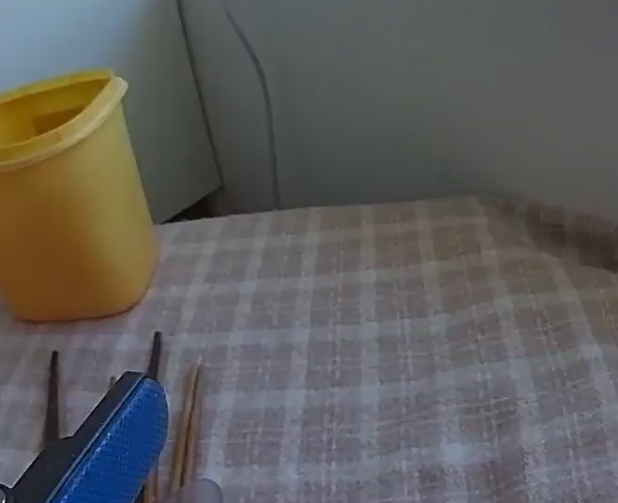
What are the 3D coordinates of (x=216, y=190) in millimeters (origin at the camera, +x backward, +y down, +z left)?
(-779, -80, 127)

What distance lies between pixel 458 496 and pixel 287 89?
429 mm

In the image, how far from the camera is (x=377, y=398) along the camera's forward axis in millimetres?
297

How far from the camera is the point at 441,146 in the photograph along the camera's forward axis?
456 millimetres

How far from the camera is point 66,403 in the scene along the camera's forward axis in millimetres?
326

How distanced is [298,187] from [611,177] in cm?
35.2

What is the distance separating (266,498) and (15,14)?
1.668 feet

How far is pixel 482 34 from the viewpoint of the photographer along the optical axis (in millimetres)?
371

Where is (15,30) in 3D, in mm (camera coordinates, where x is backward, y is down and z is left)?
(-507, -213, 310)

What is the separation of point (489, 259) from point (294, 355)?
14.0 centimetres

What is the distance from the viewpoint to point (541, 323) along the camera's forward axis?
12.11 inches

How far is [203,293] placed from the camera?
391 millimetres

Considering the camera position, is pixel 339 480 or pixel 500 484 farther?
pixel 339 480

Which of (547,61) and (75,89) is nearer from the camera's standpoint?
(547,61)

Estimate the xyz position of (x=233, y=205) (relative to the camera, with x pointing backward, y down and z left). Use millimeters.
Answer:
(-778, -61, 103)

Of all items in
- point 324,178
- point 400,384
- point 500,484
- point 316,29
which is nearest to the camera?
point 500,484

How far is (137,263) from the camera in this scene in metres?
0.387

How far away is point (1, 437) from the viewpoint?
0.310m

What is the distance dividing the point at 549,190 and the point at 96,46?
1.596 feet

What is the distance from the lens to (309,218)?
0.441 metres

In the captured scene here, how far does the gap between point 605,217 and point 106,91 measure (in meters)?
0.350

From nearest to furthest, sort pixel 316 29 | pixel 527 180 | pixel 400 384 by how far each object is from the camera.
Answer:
1. pixel 400 384
2. pixel 527 180
3. pixel 316 29

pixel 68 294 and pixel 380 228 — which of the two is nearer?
pixel 68 294
